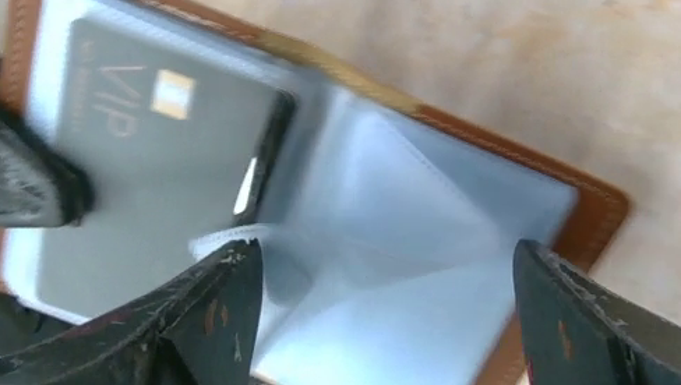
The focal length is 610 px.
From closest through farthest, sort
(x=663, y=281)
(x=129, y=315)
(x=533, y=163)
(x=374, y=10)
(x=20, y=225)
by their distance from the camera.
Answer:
1. (x=129, y=315)
2. (x=533, y=163)
3. (x=20, y=225)
4. (x=663, y=281)
5. (x=374, y=10)

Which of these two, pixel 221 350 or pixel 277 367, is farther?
pixel 277 367

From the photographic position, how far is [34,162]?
0.153m

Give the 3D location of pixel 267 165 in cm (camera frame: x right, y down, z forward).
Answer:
(-1.7, -0.7, 14.8)

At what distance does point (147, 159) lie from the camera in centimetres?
15.4

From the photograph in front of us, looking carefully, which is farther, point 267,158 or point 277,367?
point 277,367

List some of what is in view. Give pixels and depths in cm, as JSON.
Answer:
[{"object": "grey credit card", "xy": [156, 130], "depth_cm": 15.0}]

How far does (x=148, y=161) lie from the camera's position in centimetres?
15.4

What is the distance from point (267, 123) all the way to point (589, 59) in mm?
129

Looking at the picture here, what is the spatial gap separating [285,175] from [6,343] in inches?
12.82

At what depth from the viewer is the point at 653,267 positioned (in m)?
0.200

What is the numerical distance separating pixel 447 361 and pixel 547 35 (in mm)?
127

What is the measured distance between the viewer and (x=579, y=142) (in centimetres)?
21.2

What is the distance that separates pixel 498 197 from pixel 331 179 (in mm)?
40

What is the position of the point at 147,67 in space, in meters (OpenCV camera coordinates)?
(-0.045, -0.029, 0.144)

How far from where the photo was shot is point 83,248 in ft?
0.551

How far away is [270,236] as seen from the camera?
0.515 ft

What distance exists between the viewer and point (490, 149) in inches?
5.33
